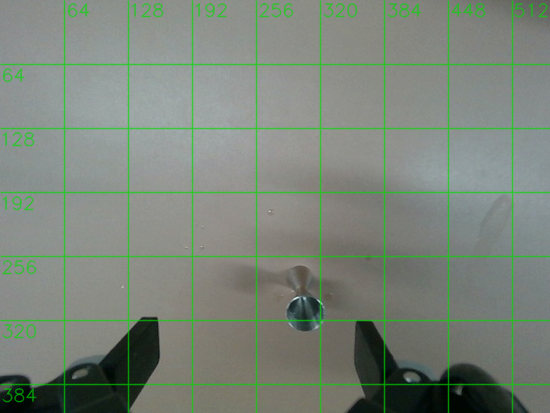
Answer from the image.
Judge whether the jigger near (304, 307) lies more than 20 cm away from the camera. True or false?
true

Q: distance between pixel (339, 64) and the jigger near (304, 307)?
I get 34.0 cm.

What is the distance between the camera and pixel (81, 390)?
Pixel (81, 390) sits about 9.7 cm away.

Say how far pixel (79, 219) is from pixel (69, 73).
Looks like 21.4 cm.

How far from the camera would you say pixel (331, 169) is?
Looks like 49.7 cm.

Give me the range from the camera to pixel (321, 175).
Around 49.9 cm.

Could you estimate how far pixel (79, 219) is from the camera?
It's roughly 50.9 cm from the lens.

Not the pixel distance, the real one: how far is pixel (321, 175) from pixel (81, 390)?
Looks like 43.3 cm.

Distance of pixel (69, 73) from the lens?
The depth is 47.3 cm.

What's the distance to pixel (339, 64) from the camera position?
Maybe 47.2 cm.

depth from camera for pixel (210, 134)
It's 48.8 cm away.

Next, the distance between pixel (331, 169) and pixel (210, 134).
Roughly 18.6 cm.

